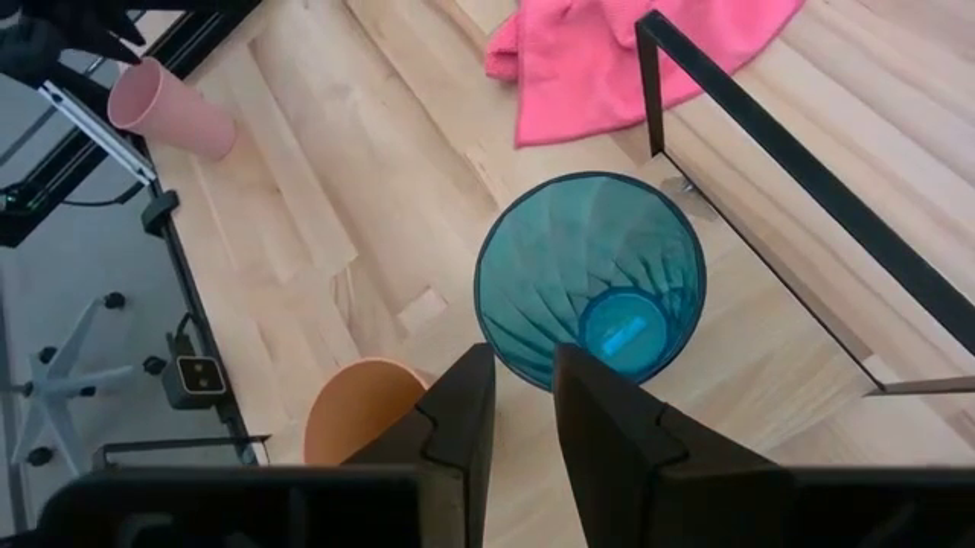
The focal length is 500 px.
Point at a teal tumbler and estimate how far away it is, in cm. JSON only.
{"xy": [546, 274], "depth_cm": 22.1}
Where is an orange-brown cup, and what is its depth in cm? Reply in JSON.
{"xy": [374, 390], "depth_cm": 29.4}
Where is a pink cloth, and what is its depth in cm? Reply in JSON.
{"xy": [564, 44], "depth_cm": 45.1}
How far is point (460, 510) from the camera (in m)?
0.061
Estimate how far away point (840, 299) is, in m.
0.330
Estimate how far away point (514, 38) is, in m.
0.450
